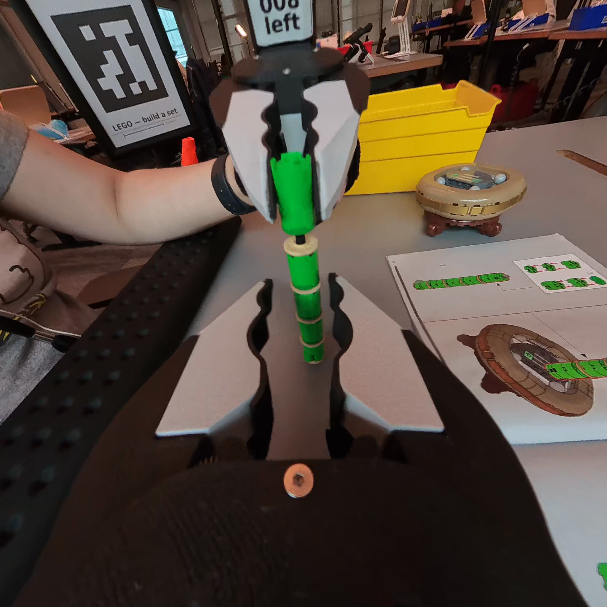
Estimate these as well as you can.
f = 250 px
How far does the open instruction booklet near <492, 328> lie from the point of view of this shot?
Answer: 19.4 cm or so.
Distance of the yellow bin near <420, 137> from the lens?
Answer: I'd estimate 33.5 cm.
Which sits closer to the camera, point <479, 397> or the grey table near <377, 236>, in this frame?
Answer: Point <479, 397>, it seems.
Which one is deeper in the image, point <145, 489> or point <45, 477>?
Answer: Point <45, 477> is further away.
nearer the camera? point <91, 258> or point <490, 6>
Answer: point <91, 258>
